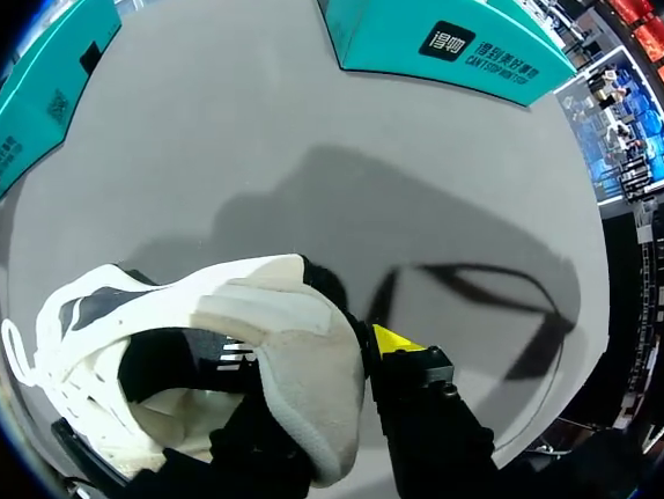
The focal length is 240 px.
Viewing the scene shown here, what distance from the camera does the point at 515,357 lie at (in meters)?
0.221

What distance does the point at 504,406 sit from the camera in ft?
0.694

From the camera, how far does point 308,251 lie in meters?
0.197

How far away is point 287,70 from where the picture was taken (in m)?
0.214

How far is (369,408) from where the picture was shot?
18.7cm

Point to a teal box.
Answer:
(440, 29)

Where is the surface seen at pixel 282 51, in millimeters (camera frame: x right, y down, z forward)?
(-64, -231, 216)

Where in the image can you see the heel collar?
(310, 371)

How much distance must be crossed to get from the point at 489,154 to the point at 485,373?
0.879ft

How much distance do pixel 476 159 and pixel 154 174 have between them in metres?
0.348

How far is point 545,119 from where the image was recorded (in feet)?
0.995

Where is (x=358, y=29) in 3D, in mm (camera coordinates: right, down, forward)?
(20, -213, 166)

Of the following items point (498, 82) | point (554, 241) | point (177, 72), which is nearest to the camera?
point (177, 72)

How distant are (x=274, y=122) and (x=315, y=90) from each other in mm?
58

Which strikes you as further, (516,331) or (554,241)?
(554,241)

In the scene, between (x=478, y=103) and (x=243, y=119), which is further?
(x=478, y=103)

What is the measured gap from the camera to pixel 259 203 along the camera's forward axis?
0.195 m

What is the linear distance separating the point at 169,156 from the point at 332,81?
185mm

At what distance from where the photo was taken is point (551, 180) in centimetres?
27.5
